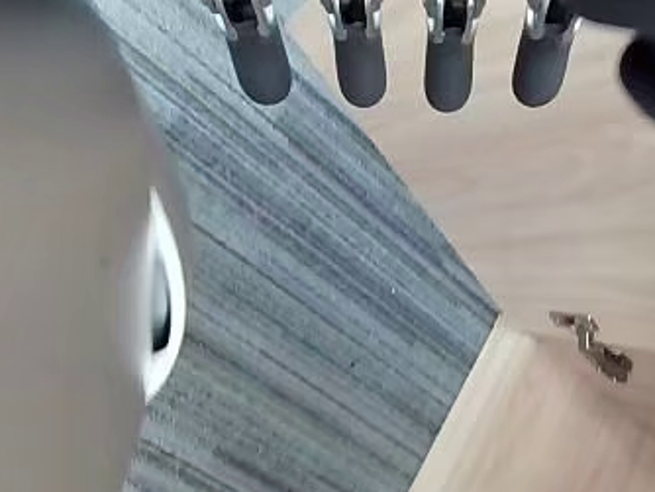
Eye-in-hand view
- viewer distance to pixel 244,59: 15.1 cm
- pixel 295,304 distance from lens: 63.0 cm
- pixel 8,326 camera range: 8.8 cm
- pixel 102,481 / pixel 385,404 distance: 58.7 cm
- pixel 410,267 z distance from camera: 68.4 cm
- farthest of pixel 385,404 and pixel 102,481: pixel 385,404
